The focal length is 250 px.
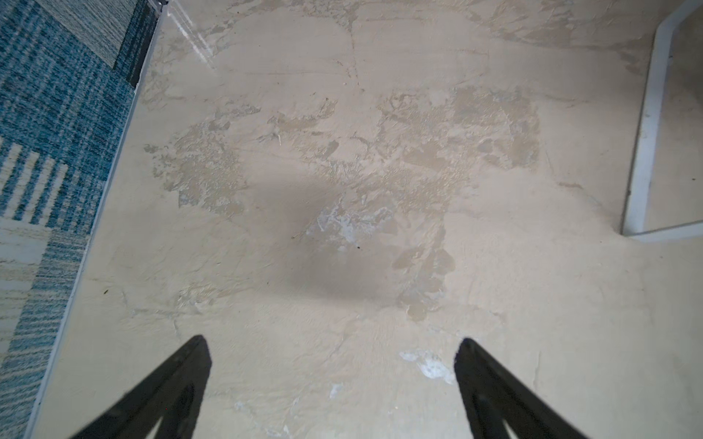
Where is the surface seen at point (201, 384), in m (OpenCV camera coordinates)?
(-0.048, 0.057, 0.086)

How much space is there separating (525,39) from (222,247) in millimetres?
353

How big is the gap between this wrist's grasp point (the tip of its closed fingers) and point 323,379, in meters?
0.116

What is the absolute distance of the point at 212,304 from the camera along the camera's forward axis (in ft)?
0.704

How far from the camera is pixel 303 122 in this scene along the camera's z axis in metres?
0.254

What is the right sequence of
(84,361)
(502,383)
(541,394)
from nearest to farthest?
(502,383) → (541,394) → (84,361)

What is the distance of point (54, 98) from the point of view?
0.889 ft

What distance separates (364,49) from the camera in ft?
0.884

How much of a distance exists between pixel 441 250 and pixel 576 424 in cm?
13.0

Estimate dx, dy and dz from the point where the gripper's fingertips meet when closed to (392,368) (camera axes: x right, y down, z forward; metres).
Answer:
(0.042, 0.058, 0.089)

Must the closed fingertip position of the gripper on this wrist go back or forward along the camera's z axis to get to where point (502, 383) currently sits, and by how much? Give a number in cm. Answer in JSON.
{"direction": "back", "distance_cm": 2.1}

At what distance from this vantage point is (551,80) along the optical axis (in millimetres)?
230

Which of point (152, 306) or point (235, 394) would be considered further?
point (152, 306)

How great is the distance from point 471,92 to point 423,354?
8.83 inches

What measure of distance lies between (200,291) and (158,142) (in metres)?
0.166

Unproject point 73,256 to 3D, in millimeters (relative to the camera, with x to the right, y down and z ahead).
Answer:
(-310, 49, 288)

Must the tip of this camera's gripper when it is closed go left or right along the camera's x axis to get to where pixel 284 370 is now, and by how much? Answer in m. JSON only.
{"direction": "left", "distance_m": 0.041}

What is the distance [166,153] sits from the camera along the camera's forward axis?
0.873ft

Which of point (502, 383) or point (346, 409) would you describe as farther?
point (346, 409)

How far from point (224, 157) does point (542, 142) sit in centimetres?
29.9

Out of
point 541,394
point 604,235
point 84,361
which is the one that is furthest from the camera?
point 84,361

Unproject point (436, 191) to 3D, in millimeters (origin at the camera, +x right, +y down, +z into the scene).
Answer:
(87, -17, 216)

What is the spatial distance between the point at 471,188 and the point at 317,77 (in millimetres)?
189

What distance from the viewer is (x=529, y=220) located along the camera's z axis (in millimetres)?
199

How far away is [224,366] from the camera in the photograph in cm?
19.9

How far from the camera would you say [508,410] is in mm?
71

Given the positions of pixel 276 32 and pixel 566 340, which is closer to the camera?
pixel 566 340
